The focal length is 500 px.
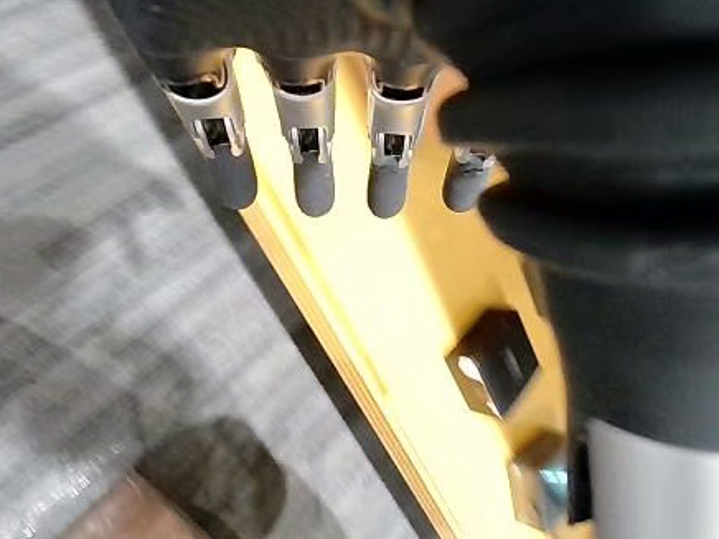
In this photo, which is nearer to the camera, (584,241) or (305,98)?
(584,241)

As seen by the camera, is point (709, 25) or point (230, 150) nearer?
point (709, 25)

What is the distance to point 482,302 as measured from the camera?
572 mm

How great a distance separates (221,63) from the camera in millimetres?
112

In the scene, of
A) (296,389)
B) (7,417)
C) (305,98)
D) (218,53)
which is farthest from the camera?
(296,389)

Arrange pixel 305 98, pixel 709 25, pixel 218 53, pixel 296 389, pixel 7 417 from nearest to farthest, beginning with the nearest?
1. pixel 709 25
2. pixel 218 53
3. pixel 305 98
4. pixel 7 417
5. pixel 296 389

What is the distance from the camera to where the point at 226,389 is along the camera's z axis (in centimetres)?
60.0

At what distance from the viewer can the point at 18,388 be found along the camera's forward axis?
479 mm

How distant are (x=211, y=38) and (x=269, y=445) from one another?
0.614 m

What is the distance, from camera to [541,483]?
592 millimetres

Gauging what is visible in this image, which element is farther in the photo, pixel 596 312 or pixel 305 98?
pixel 305 98

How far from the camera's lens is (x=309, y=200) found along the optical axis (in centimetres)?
18.6

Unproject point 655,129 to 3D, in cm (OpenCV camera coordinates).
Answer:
(2.6, -1.2, 4.4)

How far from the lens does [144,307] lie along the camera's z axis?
545 mm

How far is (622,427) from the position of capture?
55mm

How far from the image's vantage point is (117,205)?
0.530 meters

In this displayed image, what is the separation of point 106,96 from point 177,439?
1.250 feet

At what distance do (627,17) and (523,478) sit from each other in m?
0.656

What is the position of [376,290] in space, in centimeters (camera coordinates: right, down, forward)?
(1.7, 2.2, 48.4)

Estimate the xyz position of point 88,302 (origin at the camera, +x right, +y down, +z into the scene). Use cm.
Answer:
(-28.0, 3.5, 51.4)

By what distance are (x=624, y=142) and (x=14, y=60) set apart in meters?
0.588

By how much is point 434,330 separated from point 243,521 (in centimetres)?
35.1

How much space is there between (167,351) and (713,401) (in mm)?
576
